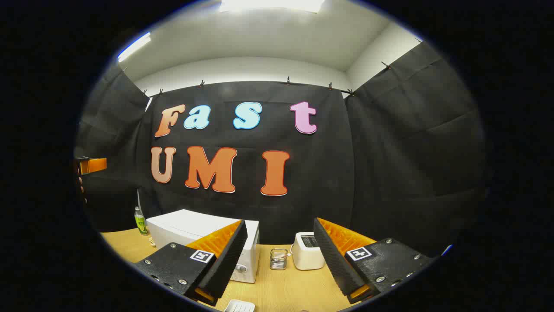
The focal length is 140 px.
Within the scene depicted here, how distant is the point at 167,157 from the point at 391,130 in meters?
1.49

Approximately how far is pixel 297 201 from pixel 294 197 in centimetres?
3.3

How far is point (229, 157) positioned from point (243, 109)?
1.262 feet

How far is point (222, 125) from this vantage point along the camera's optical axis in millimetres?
824

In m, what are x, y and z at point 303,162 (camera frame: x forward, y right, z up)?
(0.822, 0.151, -0.022)

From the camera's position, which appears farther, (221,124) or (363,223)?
(221,124)

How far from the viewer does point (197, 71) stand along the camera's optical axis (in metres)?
1.63

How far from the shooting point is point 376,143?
713 mm

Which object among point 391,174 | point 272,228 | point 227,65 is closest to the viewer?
point 391,174

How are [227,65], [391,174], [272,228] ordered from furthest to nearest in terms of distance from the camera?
[227,65] → [272,228] → [391,174]

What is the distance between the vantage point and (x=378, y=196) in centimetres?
60.8

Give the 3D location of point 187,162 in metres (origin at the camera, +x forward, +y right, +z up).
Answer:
(0.750, -0.586, -0.023)

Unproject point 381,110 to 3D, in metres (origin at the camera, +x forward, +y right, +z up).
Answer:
(0.684, 0.707, 0.380)

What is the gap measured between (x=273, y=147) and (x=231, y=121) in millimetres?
346

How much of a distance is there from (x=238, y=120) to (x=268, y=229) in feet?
2.58

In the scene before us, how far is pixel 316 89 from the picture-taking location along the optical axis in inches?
39.44

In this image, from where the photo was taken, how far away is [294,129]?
86.0 cm

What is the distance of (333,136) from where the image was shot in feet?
2.89

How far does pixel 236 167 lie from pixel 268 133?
1.006 ft

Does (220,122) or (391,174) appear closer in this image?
(391,174)

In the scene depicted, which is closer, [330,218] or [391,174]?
[391,174]

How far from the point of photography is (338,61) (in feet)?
5.81

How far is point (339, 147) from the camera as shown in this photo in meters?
0.86
